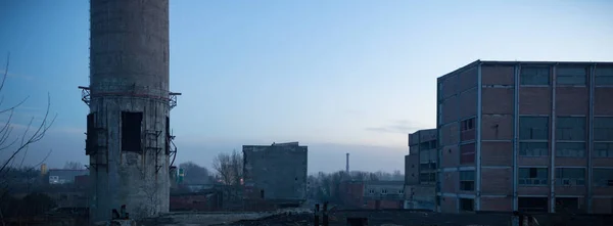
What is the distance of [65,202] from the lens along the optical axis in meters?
53.2

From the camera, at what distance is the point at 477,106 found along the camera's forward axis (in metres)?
37.2

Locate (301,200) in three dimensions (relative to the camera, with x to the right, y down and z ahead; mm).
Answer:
(-520, 9942, 59719)

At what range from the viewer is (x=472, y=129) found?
38.1 metres

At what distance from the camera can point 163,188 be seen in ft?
110

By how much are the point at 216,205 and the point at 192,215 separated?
19.5 metres

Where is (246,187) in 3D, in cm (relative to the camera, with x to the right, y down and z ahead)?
(-685, 855, 6050)

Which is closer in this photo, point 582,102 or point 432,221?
point 432,221

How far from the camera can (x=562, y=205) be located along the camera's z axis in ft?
115

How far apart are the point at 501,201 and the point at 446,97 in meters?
9.95

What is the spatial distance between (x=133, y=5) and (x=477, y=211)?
26.2 meters

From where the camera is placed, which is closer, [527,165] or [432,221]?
[432,221]

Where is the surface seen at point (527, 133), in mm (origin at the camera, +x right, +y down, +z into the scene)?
(15442, 1427, 36844)

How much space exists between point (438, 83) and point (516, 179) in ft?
37.1

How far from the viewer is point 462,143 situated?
39719 mm

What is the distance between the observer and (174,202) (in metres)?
46.4

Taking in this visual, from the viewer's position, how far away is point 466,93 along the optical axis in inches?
1534

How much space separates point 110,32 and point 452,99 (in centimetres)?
2577

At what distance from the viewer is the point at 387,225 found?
26.7 meters

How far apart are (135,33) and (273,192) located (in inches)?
1448
